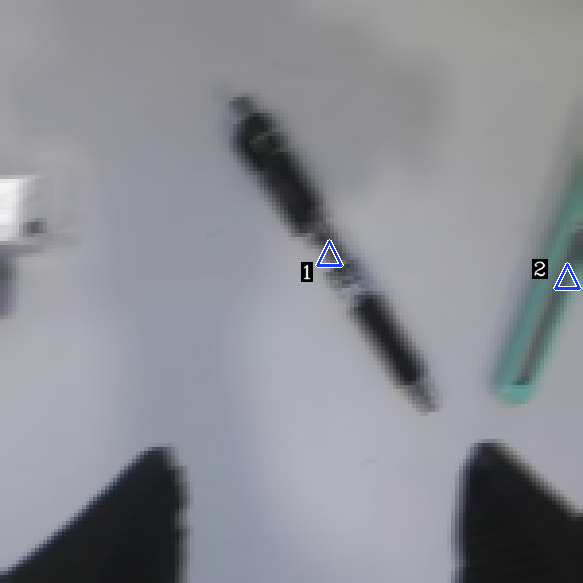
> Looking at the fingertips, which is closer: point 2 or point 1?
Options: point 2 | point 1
point 1
